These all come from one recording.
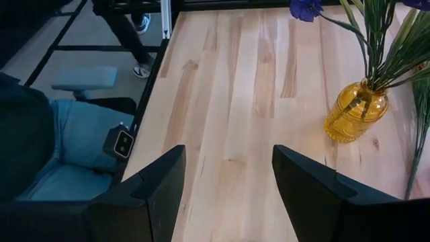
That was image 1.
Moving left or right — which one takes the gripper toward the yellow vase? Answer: right
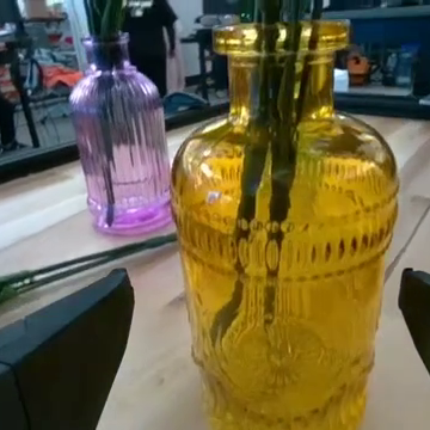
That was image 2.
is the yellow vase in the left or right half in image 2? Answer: right
